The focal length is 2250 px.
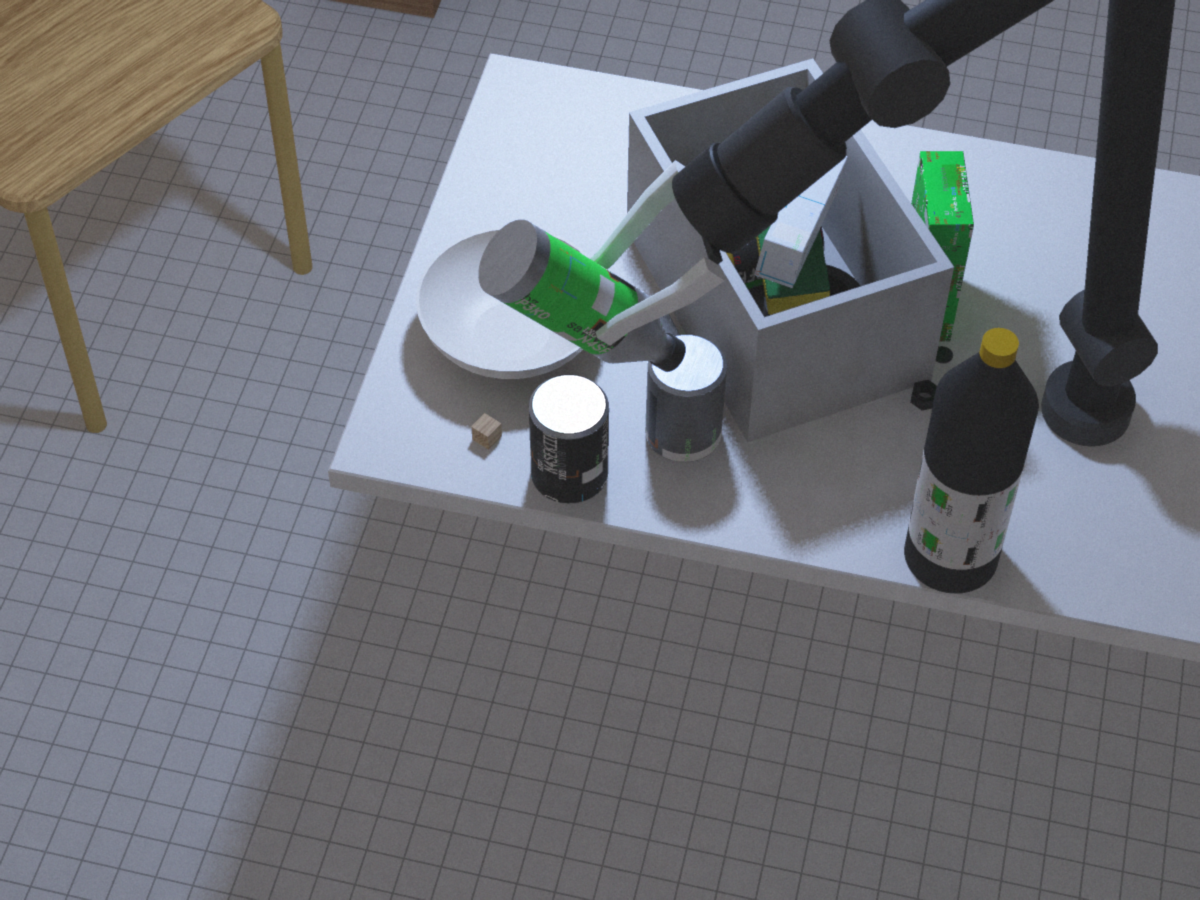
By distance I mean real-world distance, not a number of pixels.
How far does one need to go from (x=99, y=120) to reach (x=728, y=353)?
0.976 metres

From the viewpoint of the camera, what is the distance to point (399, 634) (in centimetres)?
282.7

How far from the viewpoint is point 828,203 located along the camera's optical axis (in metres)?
2.161

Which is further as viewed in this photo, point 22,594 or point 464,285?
point 22,594

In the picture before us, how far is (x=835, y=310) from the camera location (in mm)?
2066

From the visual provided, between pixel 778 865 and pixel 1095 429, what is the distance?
29.58 inches

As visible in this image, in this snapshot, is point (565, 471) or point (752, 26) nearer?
point (565, 471)

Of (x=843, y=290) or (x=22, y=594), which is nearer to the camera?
(x=843, y=290)

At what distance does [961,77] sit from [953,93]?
0.124 ft

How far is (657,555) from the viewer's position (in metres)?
2.901

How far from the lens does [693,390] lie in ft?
6.811

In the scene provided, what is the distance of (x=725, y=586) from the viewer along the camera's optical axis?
2.873m

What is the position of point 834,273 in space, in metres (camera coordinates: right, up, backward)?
(0.233, 0.176, -2.241)

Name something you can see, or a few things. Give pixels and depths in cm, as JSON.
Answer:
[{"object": "can", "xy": [687, 403], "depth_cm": 208.5}, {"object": "cube", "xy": [486, 431], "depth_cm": 215.8}]

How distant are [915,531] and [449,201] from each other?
0.642 metres

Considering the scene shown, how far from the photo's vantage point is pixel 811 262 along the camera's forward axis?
7.106 feet

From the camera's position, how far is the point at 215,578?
9.433 feet

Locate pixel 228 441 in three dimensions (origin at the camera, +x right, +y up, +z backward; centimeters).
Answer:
(-49.6, 1.1, -300.7)
